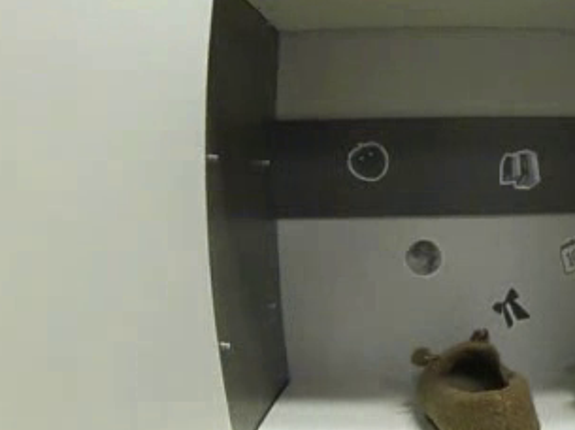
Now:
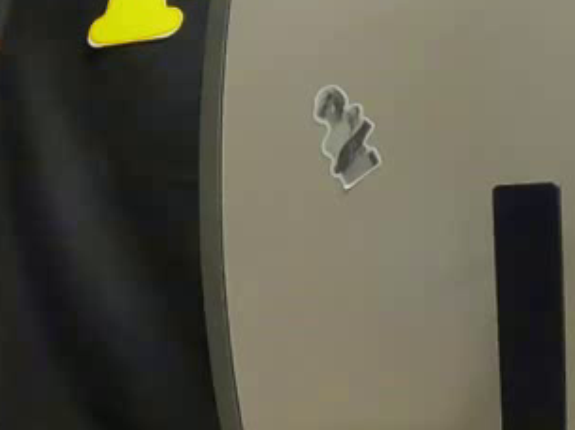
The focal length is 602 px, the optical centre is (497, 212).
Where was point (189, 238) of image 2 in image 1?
hidden
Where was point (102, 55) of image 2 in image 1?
hidden
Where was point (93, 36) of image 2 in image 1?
out of view
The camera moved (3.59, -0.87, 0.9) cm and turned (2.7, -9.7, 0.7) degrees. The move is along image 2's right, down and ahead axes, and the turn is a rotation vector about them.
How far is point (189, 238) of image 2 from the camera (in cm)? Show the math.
Same point in image 1: hidden, so can't triangulate
Estimated depth ≈ 89.0 cm
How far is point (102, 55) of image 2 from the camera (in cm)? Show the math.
Same point in image 1: hidden, so can't triangulate
Estimated depth ≈ 88.6 cm
